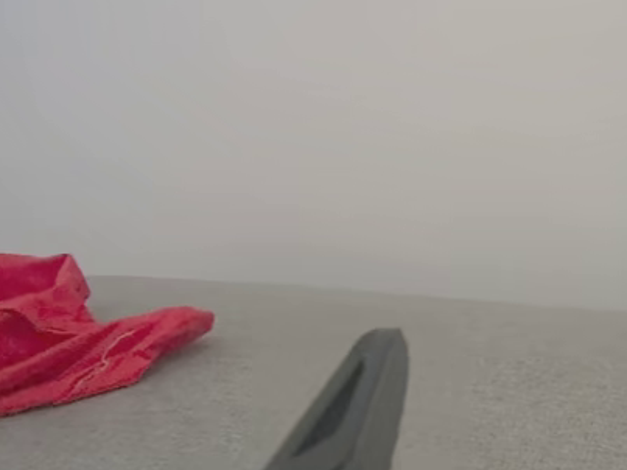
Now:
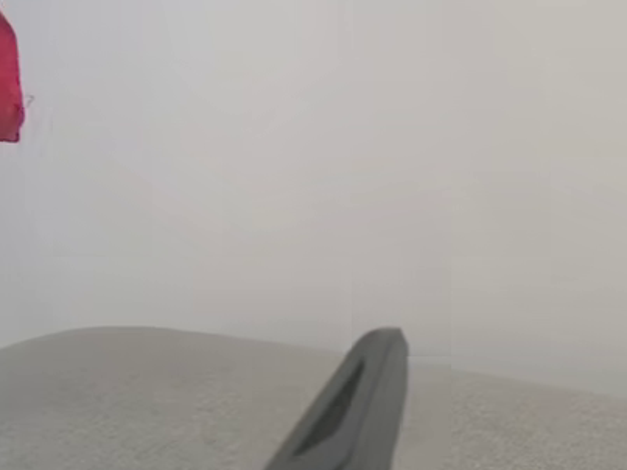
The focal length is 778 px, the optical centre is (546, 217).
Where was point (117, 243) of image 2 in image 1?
[53, 203]
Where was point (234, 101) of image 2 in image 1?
[164, 55]
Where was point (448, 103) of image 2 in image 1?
[377, 47]
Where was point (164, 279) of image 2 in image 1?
[103, 235]
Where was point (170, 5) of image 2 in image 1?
out of view
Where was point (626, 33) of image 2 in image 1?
out of view
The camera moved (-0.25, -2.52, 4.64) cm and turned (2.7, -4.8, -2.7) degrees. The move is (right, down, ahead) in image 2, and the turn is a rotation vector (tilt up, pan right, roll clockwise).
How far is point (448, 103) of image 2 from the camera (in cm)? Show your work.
In image 1: (377, 47)
Lens distortion: small
Without the rotation = (377, 47) rotated by (-2.7, 4.8, 2.7) degrees = (453, 81)
Shift in y = 81 − 103 = -22 px
Pixels from centre = 81 − 217 = -136 px
Depth = (focal length × move down − pixels from centre × move ahead) / shift = (778 × (-2.52) − (-136) × 4.64) / (-22) = (-1960.56 − (-631.04)) / (-22) = -1329.52 / (-22) = 60.4 cm
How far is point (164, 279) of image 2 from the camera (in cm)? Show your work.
In image 1: (103, 235)
Lens distortion: small
Without the rotation = (103, 235) rotated by (-2.7, 4.8, 2.7) degrees = (184, 252)
Shift in y = 252 − 279 = -27 px
Pixels from centre = 252 − 217 = 35 px
Depth = (focal length × move down − pixels from centre × move ahead) / shift = (778 × (-2.52) − 35 × 4.64) / (-27) = (-1960.56 − 162.4) / (-27) = -2122.96 / (-27) = 78.6 cm
